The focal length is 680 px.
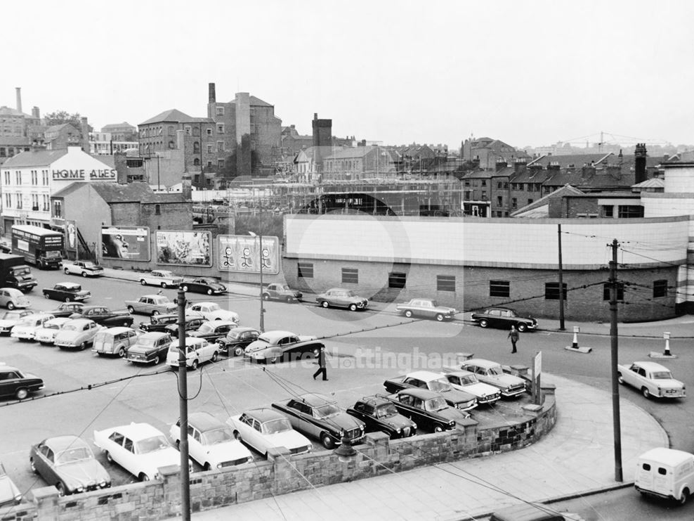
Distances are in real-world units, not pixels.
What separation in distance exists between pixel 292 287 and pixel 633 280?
843 inches

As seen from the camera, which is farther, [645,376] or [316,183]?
[316,183]

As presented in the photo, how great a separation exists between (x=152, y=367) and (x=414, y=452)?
13.4 metres

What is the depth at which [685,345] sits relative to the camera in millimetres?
33518

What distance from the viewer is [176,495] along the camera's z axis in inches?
599

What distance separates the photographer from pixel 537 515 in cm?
1393

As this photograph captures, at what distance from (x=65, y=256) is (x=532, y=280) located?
4252 cm

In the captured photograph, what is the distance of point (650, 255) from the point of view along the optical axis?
128 feet

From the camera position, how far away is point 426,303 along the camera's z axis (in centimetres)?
3879

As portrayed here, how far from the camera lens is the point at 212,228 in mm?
63549

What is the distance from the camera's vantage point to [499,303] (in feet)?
131

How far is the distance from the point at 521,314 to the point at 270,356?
17.2 m

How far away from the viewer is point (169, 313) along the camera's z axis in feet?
120

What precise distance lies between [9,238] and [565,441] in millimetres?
74440

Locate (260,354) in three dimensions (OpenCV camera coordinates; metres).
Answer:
(-3.58, 3.88, 27.90)

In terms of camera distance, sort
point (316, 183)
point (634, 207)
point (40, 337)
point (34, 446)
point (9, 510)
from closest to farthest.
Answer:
point (9, 510) → point (34, 446) → point (40, 337) → point (634, 207) → point (316, 183)

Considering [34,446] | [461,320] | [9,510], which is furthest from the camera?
[461,320]

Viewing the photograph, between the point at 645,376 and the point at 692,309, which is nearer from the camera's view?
the point at 645,376

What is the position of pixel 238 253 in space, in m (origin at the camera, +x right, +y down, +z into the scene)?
(-7.80, -0.51, 48.65)

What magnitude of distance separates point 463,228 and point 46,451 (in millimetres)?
28826

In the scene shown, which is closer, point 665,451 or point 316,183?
point 665,451

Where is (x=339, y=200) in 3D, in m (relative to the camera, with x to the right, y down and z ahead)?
(-0.68, -5.49, 62.25)

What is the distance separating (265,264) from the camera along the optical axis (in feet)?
154
